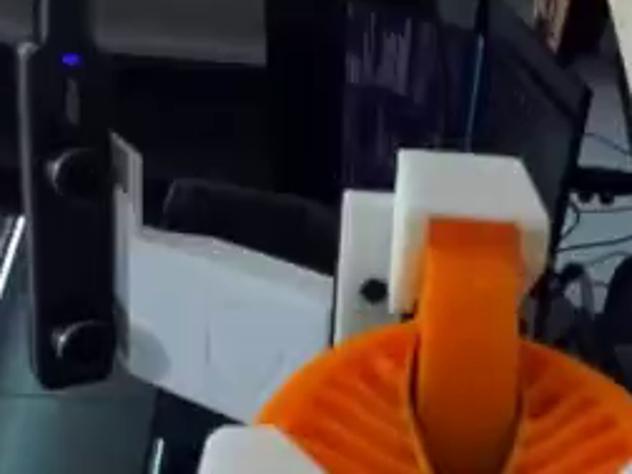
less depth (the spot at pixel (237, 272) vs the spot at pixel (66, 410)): The spot at pixel (237, 272).
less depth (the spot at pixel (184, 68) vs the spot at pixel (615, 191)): The spot at pixel (615, 191).
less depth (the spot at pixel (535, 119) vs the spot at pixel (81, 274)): The spot at pixel (81, 274).
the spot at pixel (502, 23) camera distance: 105cm.
